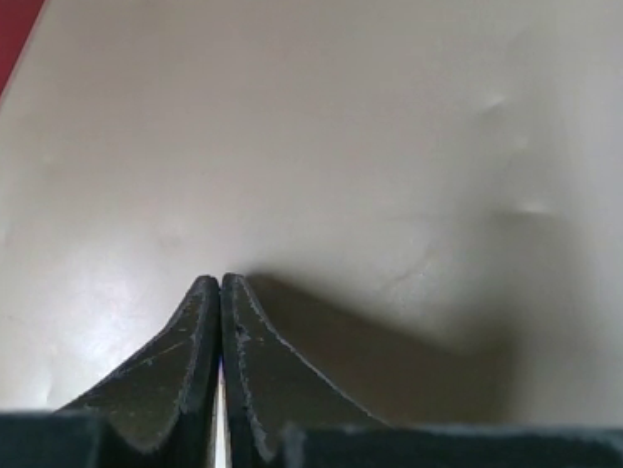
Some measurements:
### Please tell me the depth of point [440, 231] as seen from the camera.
It's about 0.133 m away.

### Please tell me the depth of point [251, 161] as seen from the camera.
It's about 0.150 m away.

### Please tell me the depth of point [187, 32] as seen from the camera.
It's about 0.158 m away.

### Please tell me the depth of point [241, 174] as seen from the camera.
It's about 0.150 m away.

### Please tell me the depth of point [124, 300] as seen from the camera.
It's about 0.159 m away.

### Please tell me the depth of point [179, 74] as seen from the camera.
It's about 0.158 m away.

